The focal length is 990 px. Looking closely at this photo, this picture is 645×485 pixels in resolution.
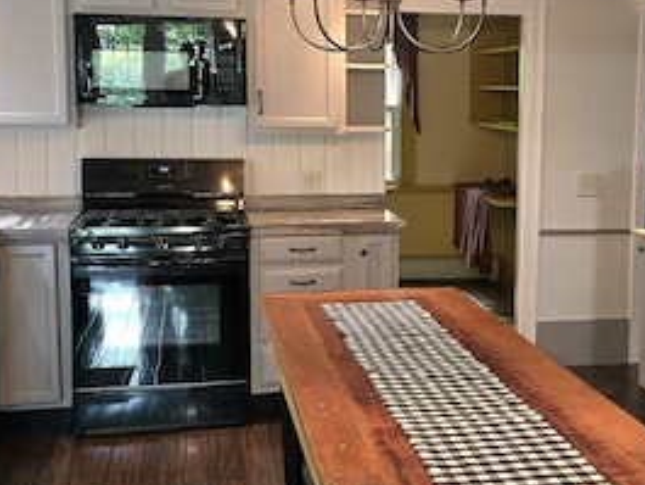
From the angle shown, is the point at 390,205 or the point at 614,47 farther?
the point at 390,205

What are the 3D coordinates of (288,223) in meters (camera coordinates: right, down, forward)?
(-0.15, -0.10, 4.84)

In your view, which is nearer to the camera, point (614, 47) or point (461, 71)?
point (614, 47)

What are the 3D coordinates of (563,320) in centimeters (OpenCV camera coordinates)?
(141, 46, 568)

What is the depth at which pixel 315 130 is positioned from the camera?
5072 mm

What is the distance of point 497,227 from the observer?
7.16 metres

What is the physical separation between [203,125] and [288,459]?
6.83 feet

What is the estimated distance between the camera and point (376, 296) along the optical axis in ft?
11.5

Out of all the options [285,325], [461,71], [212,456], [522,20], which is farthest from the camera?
[461,71]

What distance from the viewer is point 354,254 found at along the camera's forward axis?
4825mm

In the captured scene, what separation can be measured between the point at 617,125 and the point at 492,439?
386cm

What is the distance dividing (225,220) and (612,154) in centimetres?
227

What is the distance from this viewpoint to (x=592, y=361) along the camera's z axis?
5.71 metres

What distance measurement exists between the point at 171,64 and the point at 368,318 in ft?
7.15

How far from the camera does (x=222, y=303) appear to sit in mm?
4683

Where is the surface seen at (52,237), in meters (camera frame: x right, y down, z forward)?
(-1.17, -0.03, 4.62)

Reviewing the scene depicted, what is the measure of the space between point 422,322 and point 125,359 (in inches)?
78.8

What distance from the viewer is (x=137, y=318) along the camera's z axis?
4.65 m

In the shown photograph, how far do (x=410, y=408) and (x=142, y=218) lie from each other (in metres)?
2.85

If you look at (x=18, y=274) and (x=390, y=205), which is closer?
(x=18, y=274)

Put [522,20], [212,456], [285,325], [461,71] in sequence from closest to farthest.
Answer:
1. [285,325]
2. [212,456]
3. [522,20]
4. [461,71]

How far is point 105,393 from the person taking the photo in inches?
186

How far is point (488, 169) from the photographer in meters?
7.67
